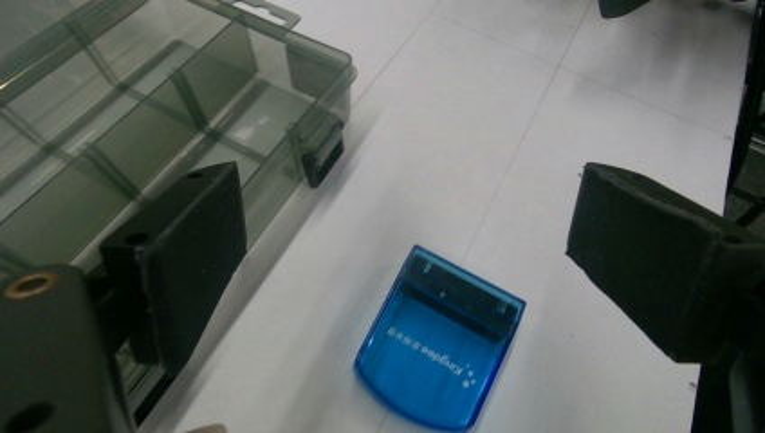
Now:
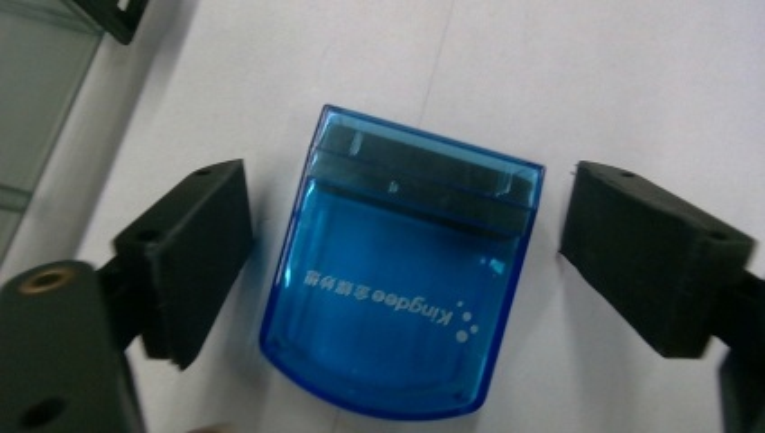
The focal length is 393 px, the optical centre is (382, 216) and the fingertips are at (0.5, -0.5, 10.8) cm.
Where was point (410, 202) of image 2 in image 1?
[450, 304]
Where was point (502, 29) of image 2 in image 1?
[518, 221]
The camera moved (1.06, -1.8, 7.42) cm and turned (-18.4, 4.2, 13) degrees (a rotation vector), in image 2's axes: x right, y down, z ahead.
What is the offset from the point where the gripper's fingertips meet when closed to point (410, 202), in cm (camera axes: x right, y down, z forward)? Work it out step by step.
Match in image 1: (450, 304)
Lens distortion: small
With the camera's turn undone = (450, 304) rotated by (18.4, -4.2, -13) degrees = (423, 163)
Parallax in y = 163 - 202 = -39 px
Pixels from centre = 163 - 216 = -53 px
Depth = (focal length * move down - pixels from centre * move ahead) / parallax = (393 * (-1.8) - (-53) * 7.42) / (-39) = (-707.4 - (-393.26)) / (-39) = -314.14 / (-39) = 8.1 cm
Right of the camera = (x - centre x) * depth / focal length = (410 - 382) * 8.1 / 393 = 0.6 cm
Down from the camera = (y - centre y) * depth / focal length = (202 - 216) * 8.1 / 393 = -0.3 cm
Offset = (right, down, depth) - fingertips = (0.6, -0.3, 8.1) - (0.5, -0.5, 10.8) = (0.1, 0.2, -2.7) cm
Is that point where the fingertips would close? maybe
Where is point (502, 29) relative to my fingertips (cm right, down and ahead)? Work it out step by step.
Match in image 1: (518, 221)
Lens distortion: small
With the camera's turn undone = (518, 221) rotated by (18.4, -4.2, -13) degrees = (477, 64)
Parallax in y = 64 - 29 = 35 px
Pixels from centre = 64 - 216 = -152 px
Depth = (focal length * move down - pixels from centre * move ahead) / parallax = (393 * (-1.8) - (-152) * 7.42) / 35 = (-707.4 - (-1127.84)) / 35 = 420.44 / 35 = 12.0 cm
Right of the camera = (x - centre x) * depth / focal length = (502 - 382) * 12.0 / 393 = 3.7 cm
Down from the camera = (y - centre y) * depth / focal length = (29 - 216) * 12.0 / 393 = -5.7 cm
Offset = (right, down, depth) - fingertips = (3.7, -5.7, 12.0) - (0.5, -0.5, 10.8) = (3.2, -5.2, 1.2) cm
Is that point where the fingertips would close? no
